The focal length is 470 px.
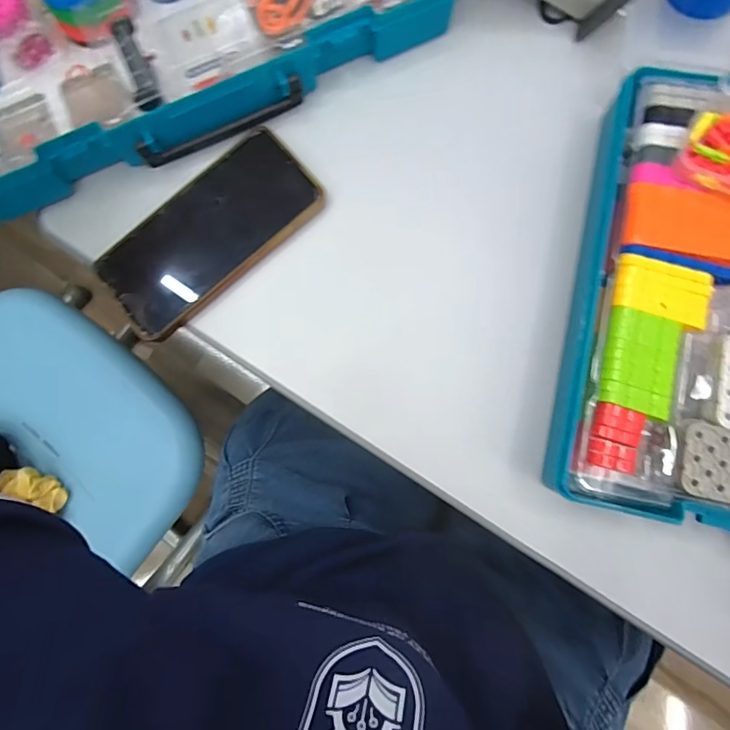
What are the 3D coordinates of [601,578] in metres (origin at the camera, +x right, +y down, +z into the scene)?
(0.139, 0.126, 0.292)

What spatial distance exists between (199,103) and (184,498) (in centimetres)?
45.7

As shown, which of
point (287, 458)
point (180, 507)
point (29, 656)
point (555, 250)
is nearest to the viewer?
point (29, 656)

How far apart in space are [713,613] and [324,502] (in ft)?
0.933

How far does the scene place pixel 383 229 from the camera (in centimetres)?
33.7

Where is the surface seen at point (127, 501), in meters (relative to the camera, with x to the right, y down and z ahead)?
(-0.296, 0.168, 0.568)

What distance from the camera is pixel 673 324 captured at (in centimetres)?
27.2

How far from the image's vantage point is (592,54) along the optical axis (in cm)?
33.4

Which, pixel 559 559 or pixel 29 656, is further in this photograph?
pixel 559 559

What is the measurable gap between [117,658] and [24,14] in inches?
15.88

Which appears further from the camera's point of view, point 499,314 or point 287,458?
point 287,458

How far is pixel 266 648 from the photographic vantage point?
0.656ft

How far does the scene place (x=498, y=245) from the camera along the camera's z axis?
33.0 cm

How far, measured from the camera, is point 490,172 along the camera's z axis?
13.32 inches

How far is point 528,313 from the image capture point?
0.319 m

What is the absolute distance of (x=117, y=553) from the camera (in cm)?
55.7

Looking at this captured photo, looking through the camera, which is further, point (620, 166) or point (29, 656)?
point (620, 166)

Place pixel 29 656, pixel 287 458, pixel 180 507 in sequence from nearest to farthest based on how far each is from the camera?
pixel 29 656, pixel 287 458, pixel 180 507

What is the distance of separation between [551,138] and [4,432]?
68.3cm

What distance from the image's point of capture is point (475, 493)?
30.6 centimetres

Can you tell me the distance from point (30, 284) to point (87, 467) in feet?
2.213

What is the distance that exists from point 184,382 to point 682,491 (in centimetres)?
107.0

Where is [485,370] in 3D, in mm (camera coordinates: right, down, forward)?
(79, 3, 322)
